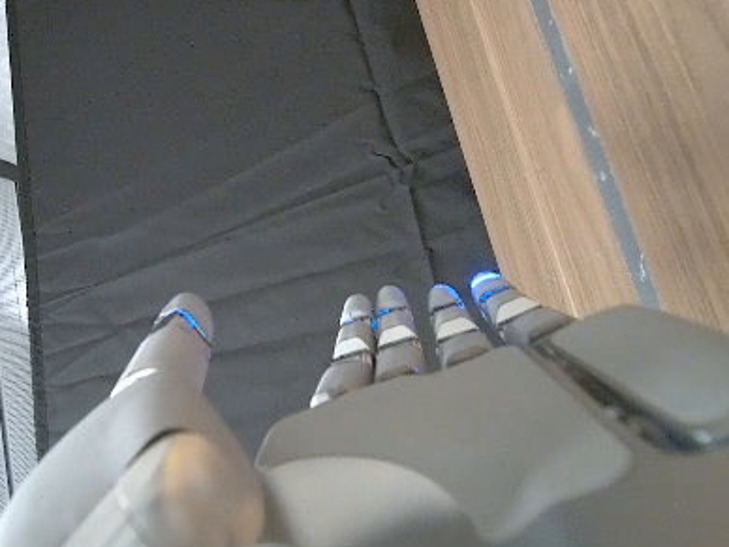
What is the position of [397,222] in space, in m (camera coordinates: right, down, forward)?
(0.043, -0.069, 0.635)

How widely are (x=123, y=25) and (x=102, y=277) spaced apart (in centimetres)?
48.0

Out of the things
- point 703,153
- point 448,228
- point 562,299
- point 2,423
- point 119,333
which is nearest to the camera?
point 703,153

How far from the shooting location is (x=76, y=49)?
0.80 meters

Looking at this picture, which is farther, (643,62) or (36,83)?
(36,83)

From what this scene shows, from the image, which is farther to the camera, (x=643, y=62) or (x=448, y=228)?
(x=448, y=228)

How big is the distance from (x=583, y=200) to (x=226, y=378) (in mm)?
571

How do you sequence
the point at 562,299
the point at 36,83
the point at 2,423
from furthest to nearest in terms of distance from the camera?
the point at 2,423
the point at 36,83
the point at 562,299

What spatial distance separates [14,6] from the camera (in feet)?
2.77

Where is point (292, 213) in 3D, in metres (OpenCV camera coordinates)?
(-0.122, -0.091, 0.673)

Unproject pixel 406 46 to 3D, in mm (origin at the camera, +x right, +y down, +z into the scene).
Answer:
(57, -313, 645)

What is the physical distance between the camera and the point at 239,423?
2.187 feet

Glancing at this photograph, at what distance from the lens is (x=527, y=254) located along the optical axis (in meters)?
0.42

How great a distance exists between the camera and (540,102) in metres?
0.31

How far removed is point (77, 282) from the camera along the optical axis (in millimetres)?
736

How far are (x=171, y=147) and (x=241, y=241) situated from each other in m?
0.23

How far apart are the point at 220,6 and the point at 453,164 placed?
508 mm

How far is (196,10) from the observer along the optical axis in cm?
74.3

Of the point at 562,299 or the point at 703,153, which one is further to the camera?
the point at 562,299

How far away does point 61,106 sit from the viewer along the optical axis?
791 mm

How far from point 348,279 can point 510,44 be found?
15.11 inches

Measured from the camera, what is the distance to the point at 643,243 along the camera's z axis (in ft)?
0.80

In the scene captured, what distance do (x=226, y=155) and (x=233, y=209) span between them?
9.3 cm
